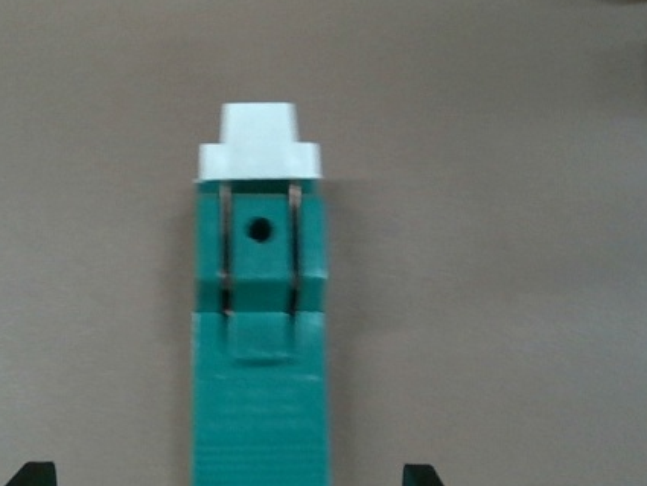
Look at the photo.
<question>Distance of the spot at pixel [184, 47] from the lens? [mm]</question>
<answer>255 millimetres.</answer>
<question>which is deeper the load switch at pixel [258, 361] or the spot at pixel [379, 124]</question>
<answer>The spot at pixel [379, 124].</answer>
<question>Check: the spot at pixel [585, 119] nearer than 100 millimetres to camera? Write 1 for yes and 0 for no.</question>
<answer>0</answer>
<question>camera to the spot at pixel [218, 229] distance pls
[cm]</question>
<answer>18.2 centimetres.</answer>
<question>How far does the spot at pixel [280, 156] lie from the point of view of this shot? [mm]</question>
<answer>191 millimetres.</answer>
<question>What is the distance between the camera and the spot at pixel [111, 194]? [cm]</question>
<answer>22.9 centimetres.</answer>
